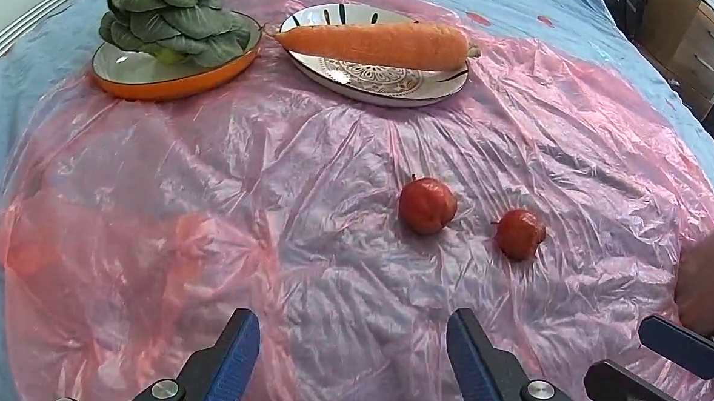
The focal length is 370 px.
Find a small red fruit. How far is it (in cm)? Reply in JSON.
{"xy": [427, 203], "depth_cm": 21.8}
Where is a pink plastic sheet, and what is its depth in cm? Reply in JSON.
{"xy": [134, 222], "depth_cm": 18.3}
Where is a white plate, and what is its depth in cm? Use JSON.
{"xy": [379, 85], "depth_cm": 31.4}
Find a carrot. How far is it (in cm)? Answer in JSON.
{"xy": [423, 47], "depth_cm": 31.7}
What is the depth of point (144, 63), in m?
0.281
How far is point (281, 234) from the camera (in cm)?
20.5
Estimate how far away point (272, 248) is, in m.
0.199
